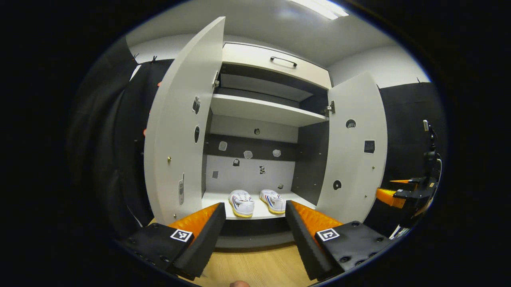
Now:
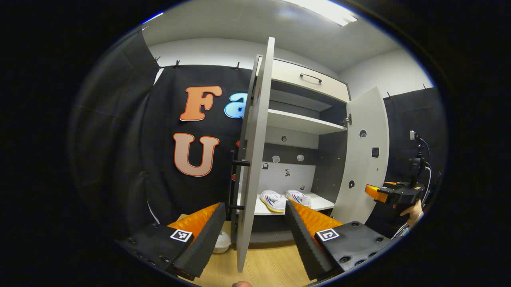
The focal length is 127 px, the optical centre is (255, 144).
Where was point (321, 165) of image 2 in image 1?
[301, 161]
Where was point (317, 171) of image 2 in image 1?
[297, 168]
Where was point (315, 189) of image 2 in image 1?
[295, 188]
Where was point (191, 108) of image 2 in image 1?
hidden
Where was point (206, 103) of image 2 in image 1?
hidden
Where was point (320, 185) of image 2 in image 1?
[300, 184]
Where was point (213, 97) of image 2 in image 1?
hidden
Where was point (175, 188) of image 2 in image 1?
hidden
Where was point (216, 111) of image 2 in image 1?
hidden
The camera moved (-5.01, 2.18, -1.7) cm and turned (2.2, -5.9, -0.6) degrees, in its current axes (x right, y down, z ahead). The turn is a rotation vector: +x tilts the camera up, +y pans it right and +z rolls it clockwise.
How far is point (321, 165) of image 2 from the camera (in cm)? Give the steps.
In image 1: (301, 161)
Lens distortion: too large to triangulate
Estimated depth ≈ 80.4 cm
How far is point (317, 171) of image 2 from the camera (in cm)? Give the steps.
In image 1: (297, 168)
Lens distortion: too large to triangulate
Estimated depth ≈ 83.6 cm
